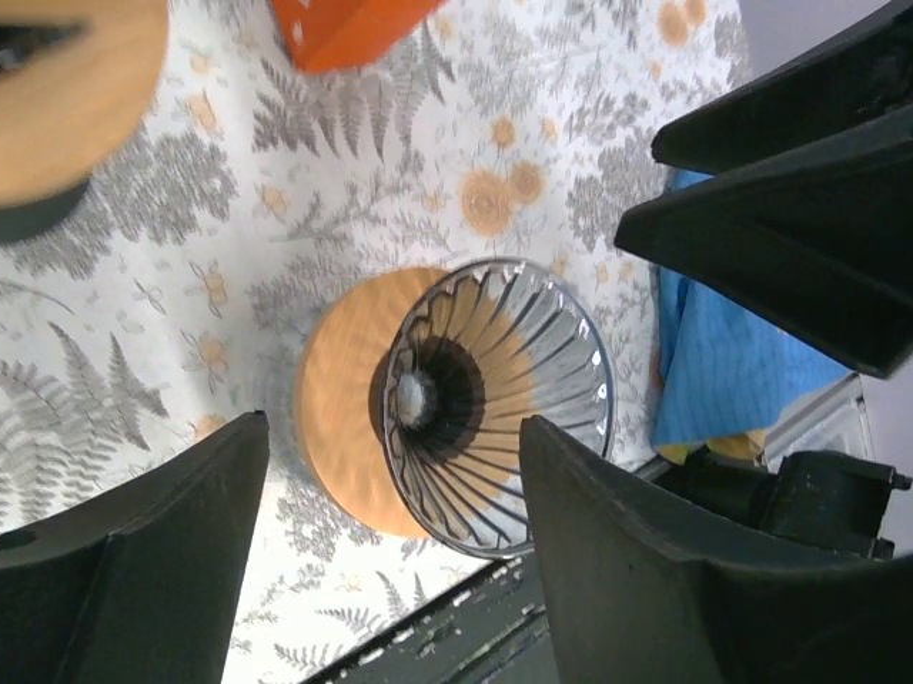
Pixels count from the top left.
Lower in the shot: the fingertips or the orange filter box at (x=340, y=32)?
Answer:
The fingertips.
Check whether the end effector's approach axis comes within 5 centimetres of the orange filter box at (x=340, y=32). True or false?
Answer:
True.
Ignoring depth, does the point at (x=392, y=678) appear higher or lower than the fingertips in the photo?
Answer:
Lower.
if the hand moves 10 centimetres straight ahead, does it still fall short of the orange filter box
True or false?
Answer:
True.
